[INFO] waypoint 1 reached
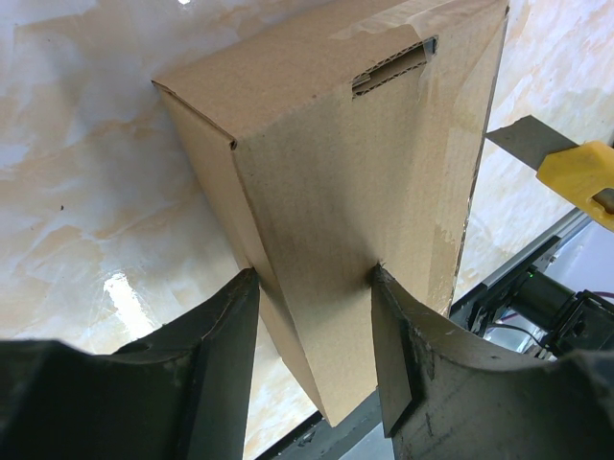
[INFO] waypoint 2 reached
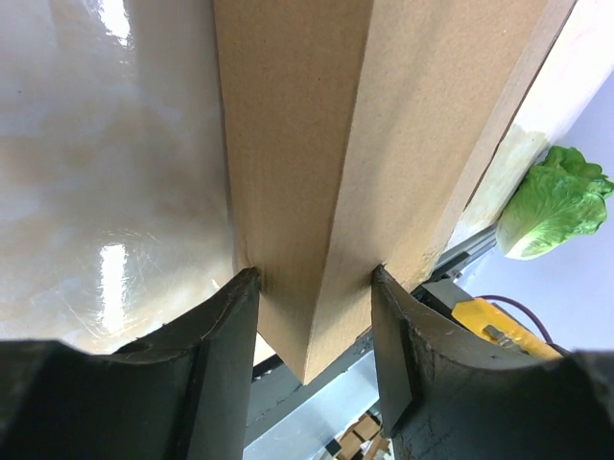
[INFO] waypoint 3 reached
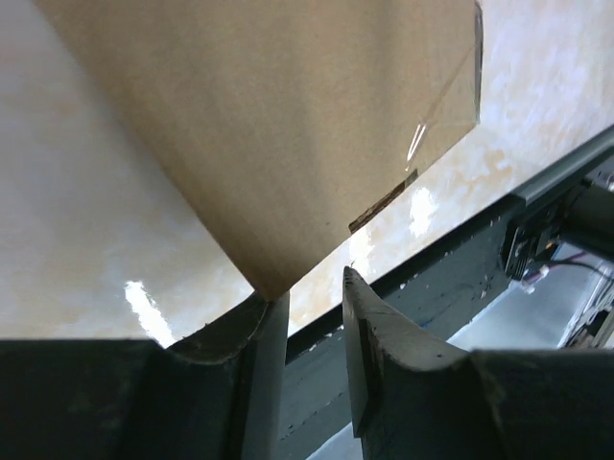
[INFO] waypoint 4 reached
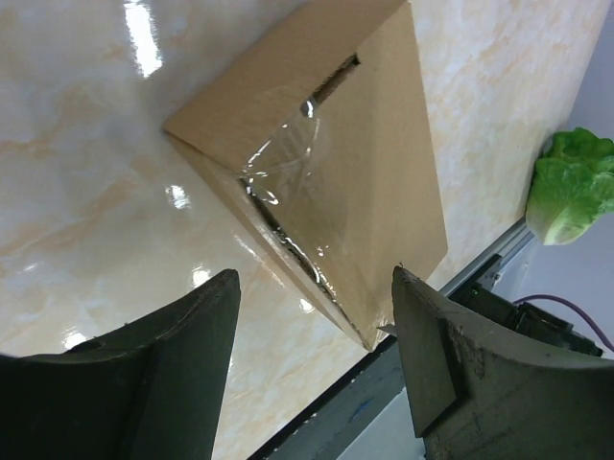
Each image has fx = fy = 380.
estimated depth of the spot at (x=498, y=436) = 66mm.
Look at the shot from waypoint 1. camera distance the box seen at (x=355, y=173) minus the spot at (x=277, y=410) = -168mm.
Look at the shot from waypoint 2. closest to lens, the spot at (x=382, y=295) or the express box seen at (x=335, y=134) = The express box seen at (x=335, y=134).
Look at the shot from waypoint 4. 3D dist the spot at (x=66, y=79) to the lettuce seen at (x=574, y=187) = 559mm.
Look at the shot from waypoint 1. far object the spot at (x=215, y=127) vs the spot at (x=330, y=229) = The spot at (x=330, y=229).
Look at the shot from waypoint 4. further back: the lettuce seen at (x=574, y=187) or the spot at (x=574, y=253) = The spot at (x=574, y=253).
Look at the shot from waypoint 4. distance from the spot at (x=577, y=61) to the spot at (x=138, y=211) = 556mm.
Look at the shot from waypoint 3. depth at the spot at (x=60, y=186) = 108mm.
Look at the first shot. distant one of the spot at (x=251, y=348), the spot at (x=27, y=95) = The spot at (x=251, y=348).
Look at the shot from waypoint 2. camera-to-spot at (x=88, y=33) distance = 77mm.
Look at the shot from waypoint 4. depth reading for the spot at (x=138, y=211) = 153mm.
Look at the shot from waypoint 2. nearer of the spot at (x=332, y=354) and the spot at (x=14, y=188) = The spot at (x=14, y=188).
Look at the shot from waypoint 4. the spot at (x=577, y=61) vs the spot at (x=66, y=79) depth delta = 351mm.
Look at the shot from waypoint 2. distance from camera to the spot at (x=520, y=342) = 190mm.
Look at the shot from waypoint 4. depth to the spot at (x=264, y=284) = 227mm.
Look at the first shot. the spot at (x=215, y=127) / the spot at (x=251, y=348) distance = 77mm.
